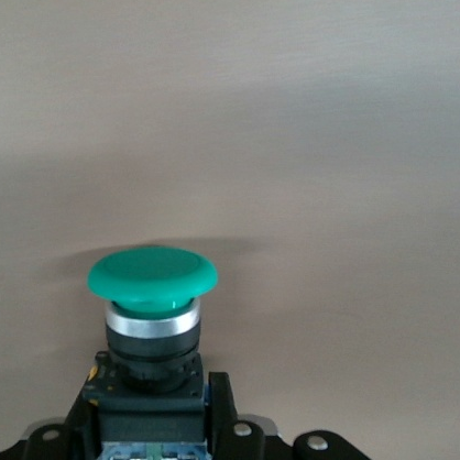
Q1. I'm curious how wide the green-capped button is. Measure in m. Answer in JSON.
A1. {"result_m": 0.038}

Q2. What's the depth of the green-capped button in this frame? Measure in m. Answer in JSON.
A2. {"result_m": 0.122}

